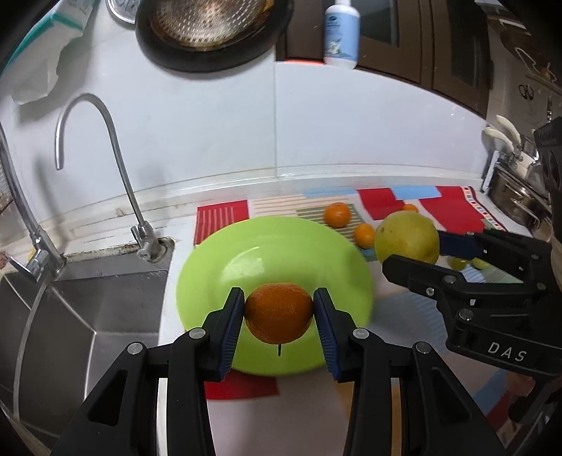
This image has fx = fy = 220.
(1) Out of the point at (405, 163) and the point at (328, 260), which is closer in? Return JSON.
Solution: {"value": "point at (328, 260)"}
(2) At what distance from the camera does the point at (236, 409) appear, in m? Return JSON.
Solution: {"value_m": 0.137}
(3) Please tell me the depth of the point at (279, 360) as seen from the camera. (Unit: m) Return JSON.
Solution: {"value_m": 0.164}
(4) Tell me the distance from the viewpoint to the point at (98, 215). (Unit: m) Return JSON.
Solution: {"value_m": 0.319}
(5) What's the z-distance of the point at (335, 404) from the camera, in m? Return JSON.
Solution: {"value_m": 0.140}
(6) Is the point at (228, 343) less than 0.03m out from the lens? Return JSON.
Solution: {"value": false}
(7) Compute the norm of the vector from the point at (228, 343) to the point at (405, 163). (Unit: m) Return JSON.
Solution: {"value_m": 0.494}
